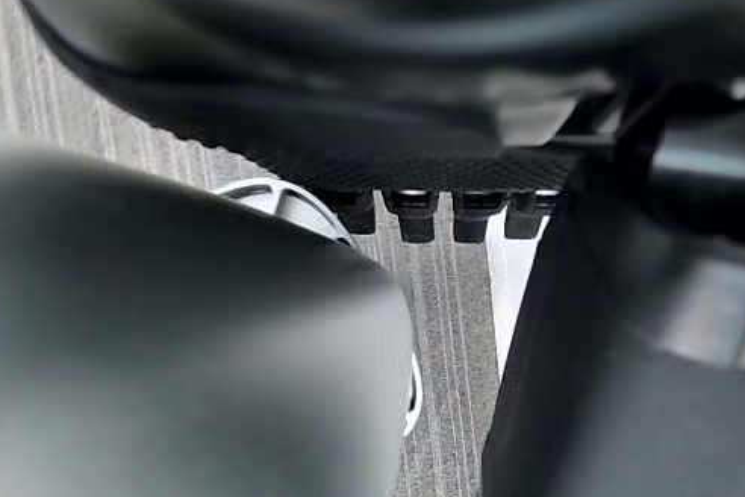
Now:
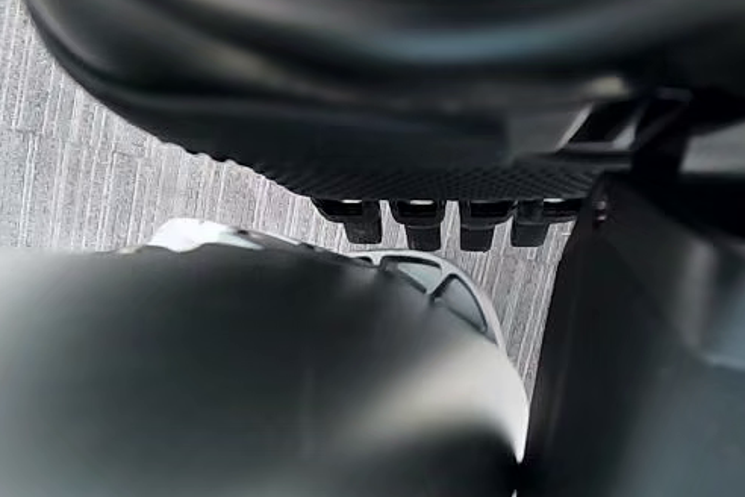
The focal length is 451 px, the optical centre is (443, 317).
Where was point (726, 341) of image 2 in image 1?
moved
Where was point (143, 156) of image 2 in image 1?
hidden
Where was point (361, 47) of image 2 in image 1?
moved
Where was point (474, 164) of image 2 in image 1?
on the gripper
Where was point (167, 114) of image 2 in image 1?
on the gripper
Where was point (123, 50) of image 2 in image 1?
on the gripper
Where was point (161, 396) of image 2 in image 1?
out of view
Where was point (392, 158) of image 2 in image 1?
on the gripper
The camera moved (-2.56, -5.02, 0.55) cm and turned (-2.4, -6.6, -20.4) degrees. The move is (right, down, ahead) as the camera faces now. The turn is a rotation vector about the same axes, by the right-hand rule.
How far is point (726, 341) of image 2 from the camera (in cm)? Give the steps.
Same point in image 1: it moved, so can't triangulate
Estimated depth ≈ 4.1 cm
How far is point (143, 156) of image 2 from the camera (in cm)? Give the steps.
Same point in image 1: hidden, so can't triangulate
Estimated depth ≈ 64.1 cm
